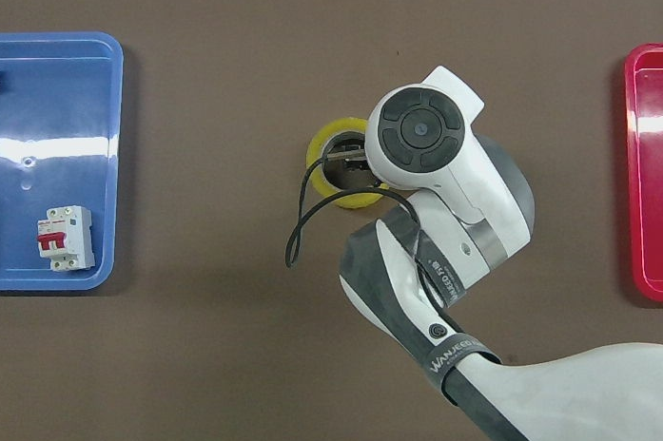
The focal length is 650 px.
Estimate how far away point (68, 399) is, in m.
0.817
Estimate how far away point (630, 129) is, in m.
0.851
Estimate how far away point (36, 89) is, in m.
0.877
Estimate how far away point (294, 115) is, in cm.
87.2
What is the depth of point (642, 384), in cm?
39.9
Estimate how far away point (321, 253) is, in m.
0.848
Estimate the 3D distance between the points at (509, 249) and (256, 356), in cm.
42.4
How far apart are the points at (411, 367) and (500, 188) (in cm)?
38.0
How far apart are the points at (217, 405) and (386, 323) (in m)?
0.405
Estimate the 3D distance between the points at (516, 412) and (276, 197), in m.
0.500
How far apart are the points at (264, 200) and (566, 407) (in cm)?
53.3
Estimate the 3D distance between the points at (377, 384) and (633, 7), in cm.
60.7
